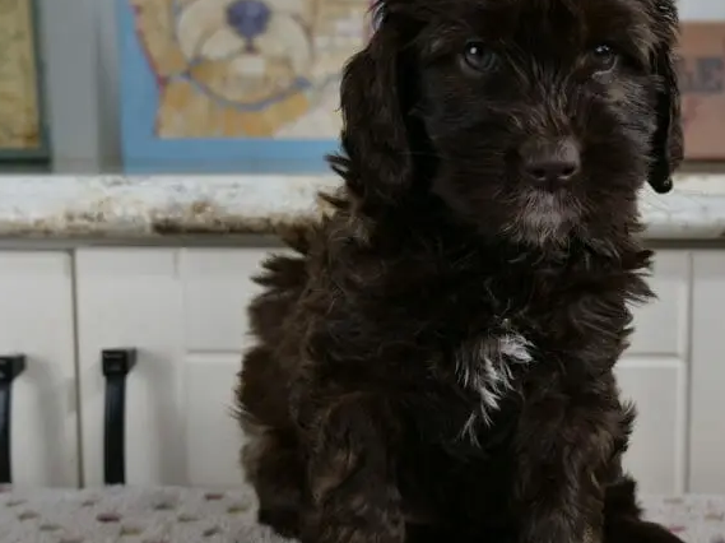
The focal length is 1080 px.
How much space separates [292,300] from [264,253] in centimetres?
29

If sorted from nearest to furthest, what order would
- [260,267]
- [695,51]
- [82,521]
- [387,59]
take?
[387,59] → [82,521] → [260,267] → [695,51]

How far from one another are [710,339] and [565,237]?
2.30 ft

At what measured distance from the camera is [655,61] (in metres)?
0.91

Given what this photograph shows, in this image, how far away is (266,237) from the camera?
1.52 metres

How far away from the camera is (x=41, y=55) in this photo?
1890 mm

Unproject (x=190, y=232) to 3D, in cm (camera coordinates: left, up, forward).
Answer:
(23, 5, 148)

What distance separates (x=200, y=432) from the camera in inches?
61.8

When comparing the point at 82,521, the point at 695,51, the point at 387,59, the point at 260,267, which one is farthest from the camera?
the point at 695,51

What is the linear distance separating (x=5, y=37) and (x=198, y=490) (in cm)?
90

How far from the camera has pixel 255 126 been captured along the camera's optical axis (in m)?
1.86

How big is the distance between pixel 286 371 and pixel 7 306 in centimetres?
57

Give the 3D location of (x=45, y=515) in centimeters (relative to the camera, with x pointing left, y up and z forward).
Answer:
(36, -28, 127)

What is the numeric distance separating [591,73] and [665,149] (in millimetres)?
147

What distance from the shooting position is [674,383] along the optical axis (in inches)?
57.9

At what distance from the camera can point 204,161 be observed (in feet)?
6.06

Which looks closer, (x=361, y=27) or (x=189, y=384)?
(x=189, y=384)

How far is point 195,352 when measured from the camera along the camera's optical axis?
155 centimetres

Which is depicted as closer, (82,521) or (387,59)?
(387,59)

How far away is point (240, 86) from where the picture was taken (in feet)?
6.12

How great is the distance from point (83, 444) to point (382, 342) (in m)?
0.82

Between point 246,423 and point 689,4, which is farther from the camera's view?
point 689,4

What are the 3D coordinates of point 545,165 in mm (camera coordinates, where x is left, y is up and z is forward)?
(-134, 78, 783)
